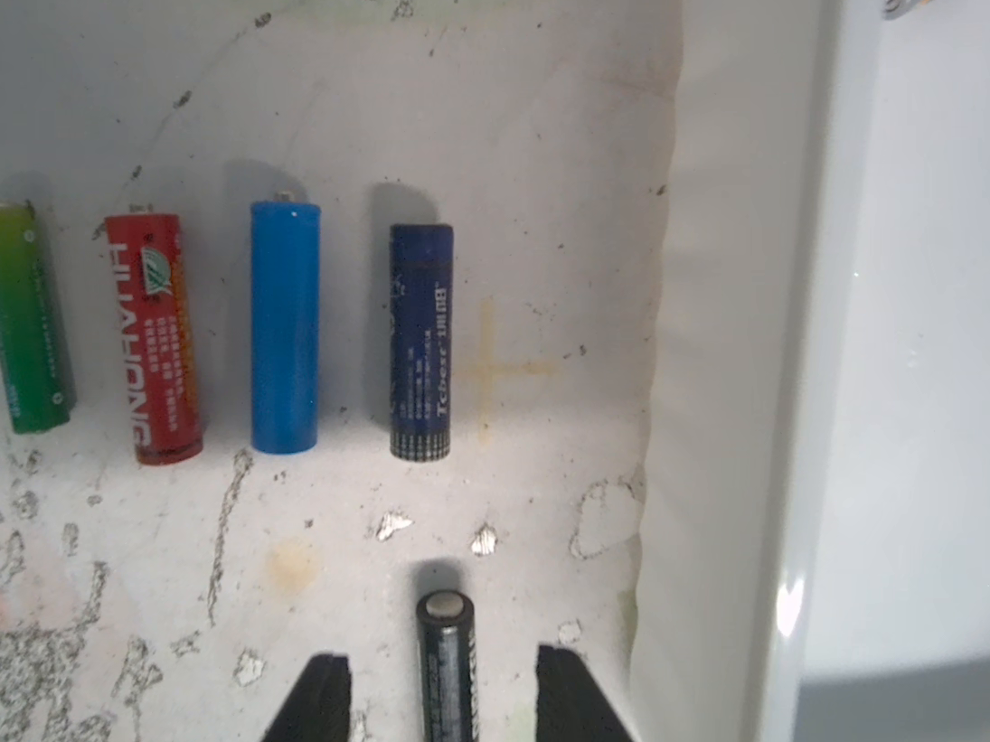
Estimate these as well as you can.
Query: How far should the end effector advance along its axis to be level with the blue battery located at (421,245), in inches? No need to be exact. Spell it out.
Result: Two inches
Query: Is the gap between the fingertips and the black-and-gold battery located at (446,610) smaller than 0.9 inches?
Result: Nope
